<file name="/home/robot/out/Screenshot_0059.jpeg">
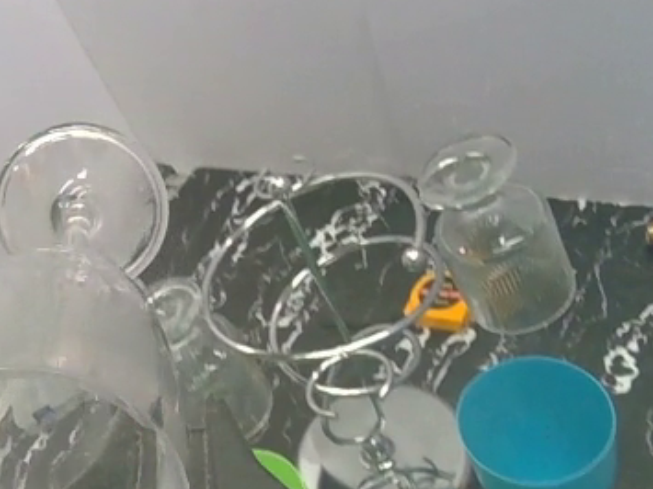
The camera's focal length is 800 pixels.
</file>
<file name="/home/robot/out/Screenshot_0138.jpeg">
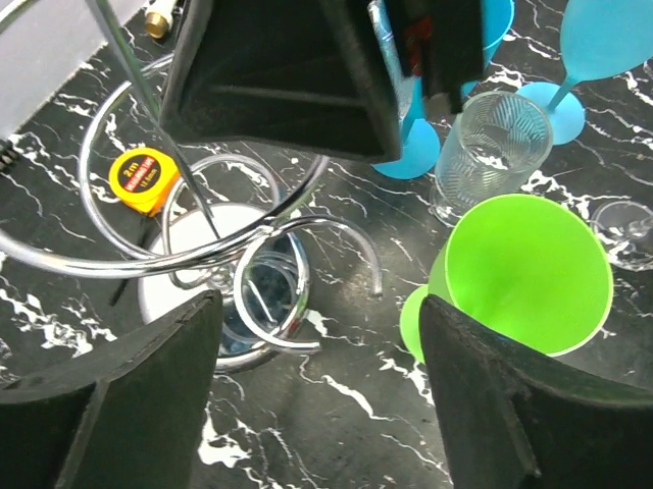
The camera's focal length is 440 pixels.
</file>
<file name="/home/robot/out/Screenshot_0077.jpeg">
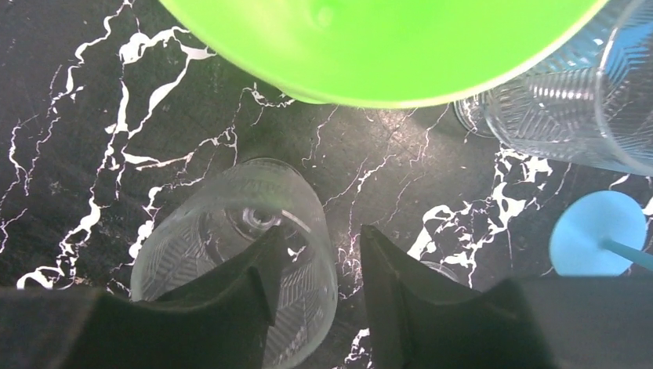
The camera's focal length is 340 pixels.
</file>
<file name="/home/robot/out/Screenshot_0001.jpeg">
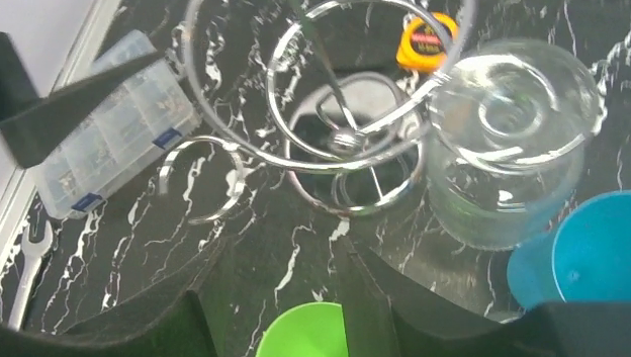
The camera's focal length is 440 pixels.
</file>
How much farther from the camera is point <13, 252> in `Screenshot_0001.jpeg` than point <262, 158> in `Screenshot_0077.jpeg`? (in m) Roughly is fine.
0.30 meters
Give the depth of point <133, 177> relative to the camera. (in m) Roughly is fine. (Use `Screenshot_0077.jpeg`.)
0.21 meters
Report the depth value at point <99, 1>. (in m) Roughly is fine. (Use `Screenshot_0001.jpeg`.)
0.63 meters
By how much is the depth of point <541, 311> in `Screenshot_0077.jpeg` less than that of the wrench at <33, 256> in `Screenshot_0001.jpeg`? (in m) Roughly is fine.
0.47 meters
